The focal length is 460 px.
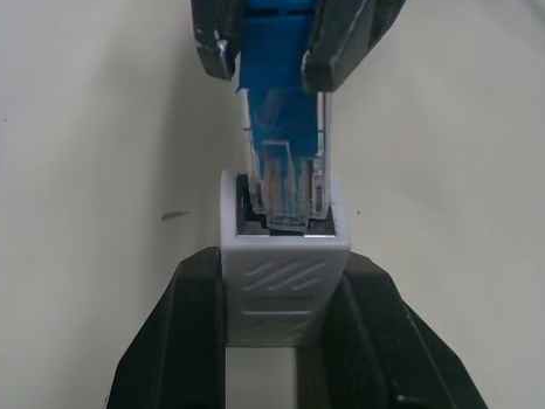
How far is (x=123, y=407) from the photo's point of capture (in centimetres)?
5.8

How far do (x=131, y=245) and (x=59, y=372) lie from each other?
34mm

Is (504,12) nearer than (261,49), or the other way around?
(261,49)

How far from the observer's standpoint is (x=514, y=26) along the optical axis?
19.9 cm

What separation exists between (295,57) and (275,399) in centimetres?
6.4

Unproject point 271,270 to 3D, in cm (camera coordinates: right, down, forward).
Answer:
(0.0, 1.1, 7.6)

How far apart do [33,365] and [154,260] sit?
0.036m

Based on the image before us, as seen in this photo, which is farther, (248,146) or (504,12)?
(504,12)

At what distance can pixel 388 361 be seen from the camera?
63 mm

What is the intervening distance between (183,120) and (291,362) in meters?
0.083

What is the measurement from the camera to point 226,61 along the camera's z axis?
0.065 meters

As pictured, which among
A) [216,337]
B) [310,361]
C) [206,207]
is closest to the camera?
[216,337]

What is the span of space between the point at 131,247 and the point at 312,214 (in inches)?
2.25

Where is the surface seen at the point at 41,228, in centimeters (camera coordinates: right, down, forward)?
(-6.0, 0.6, 11.5)

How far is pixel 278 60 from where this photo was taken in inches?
2.63

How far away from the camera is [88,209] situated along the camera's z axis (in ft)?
0.393

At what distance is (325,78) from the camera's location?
2.52 inches

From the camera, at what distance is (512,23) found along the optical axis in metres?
0.200

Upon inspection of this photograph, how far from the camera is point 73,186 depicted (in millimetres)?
124

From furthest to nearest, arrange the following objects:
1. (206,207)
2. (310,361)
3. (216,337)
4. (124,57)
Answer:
(124,57)
(206,207)
(310,361)
(216,337)

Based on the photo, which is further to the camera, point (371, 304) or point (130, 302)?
point (130, 302)

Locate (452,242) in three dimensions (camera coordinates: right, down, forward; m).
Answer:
(0.046, 0.010, 0.122)
